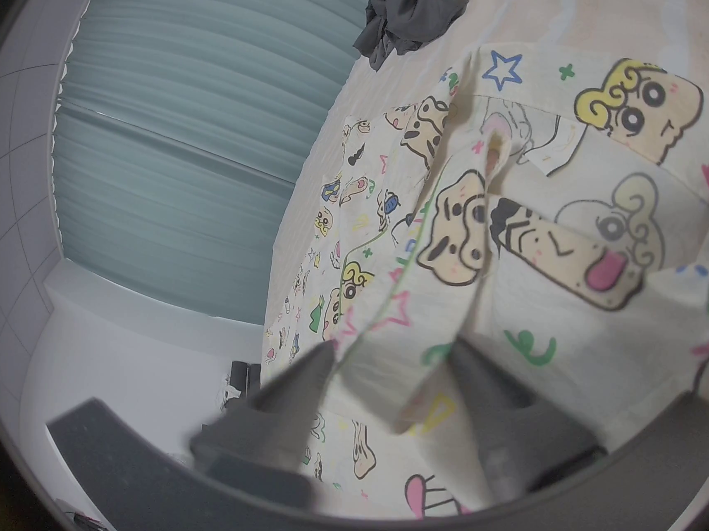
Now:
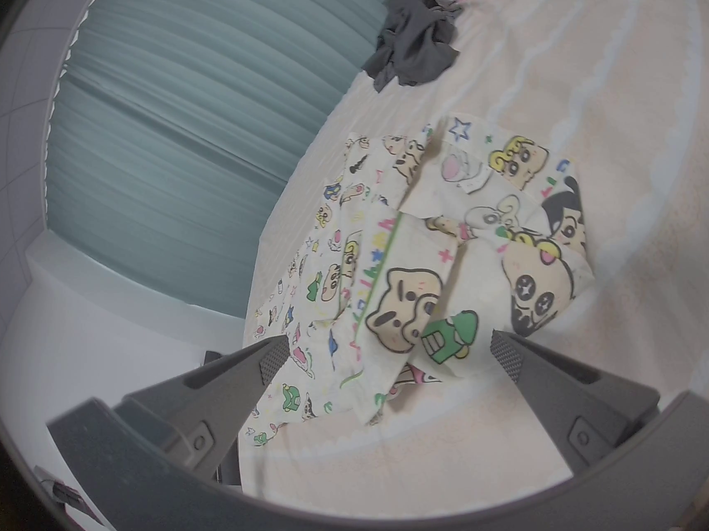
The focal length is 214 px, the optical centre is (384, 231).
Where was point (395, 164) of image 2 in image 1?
[404, 139]
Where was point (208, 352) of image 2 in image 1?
[234, 363]
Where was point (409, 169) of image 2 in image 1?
[427, 143]
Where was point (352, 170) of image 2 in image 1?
[351, 162]
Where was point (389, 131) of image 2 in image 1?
[392, 105]
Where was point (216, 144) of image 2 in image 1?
[218, 154]
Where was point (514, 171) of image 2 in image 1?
[635, 127]
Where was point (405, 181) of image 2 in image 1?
[422, 163]
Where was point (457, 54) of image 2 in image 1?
[466, 1]
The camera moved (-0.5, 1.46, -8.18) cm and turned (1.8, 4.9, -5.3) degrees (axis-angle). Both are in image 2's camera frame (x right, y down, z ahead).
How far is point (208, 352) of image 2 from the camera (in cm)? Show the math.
Match in image 1: (234, 363)
Lens distortion: too large to triangulate
Depth ≈ 147.9 cm
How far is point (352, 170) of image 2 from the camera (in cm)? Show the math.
Match in image 1: (351, 162)
Lens distortion: small
Corrected for the turn = (351, 162) rotated by (-1.8, -4.9, 5.3) degrees = (339, 165)
Shift in x = 339 - 352 = -13 px
Pixels from centre = 339 - 384 = -45 px
Depth = (focal length * move right - pixels from centre * move ahead) / shift = (214 * (-0.5) - (-45) * (-8.18)) / (-13) = (-107 - 368.1) / (-13) = -475.1 / (-13) = 36.5 cm
